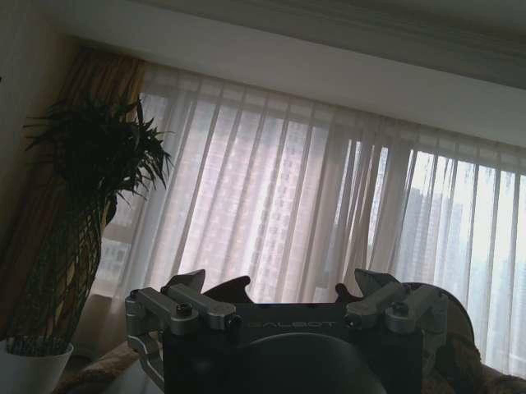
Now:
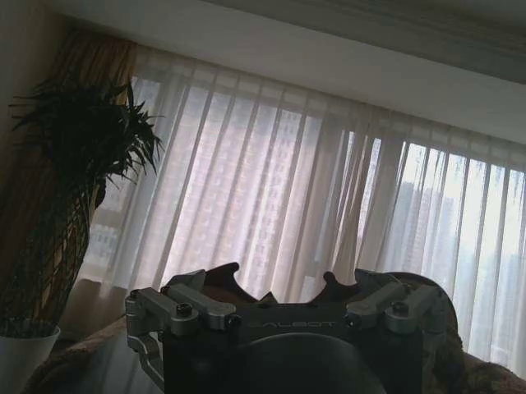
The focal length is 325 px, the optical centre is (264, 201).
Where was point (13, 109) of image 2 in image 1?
[27, 130]
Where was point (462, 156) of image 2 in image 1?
[470, 163]
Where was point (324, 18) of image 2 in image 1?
[328, 31]
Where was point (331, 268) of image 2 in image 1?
[342, 279]
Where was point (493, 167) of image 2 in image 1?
[503, 173]
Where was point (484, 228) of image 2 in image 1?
[496, 235]
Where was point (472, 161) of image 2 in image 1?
[481, 167]
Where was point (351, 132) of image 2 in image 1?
[358, 142]
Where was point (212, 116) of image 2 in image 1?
[219, 128]
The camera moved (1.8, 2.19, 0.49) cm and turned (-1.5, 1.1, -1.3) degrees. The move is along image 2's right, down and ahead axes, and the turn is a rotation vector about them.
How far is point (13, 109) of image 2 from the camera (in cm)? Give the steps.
In image 1: (27, 130)
Lens distortion: small
With the camera's turn undone = (27, 130) rotated by (1.5, -1.1, 1.3) degrees = (18, 114)
Parallax in x = 18 - 13 = 5 px, too small to triangulate
Depth ≈ 214.0 cm
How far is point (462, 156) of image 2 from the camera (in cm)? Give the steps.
In image 1: (470, 163)
Lens distortion: small
With the camera's turn undone = (470, 163) rotated by (1.5, -1.1, 1.3) degrees = (463, 159)
Parallax in y = 159 - 156 = 3 px, too small to triangulate
Depth ≈ 266.8 cm
